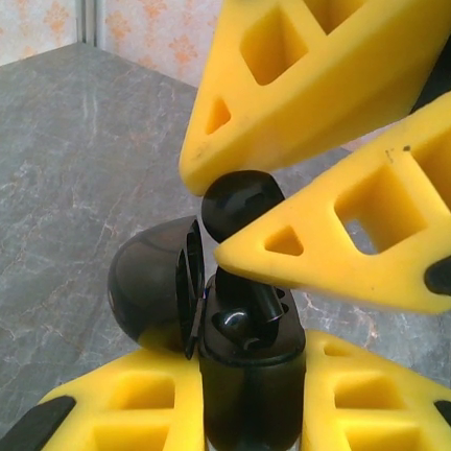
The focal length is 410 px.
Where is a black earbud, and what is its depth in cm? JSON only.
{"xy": [240, 204], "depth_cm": 7.7}
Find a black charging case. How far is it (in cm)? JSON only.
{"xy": [251, 362], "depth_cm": 7.1}
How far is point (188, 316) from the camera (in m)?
0.075
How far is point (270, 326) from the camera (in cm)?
7.9
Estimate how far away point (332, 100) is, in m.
0.076
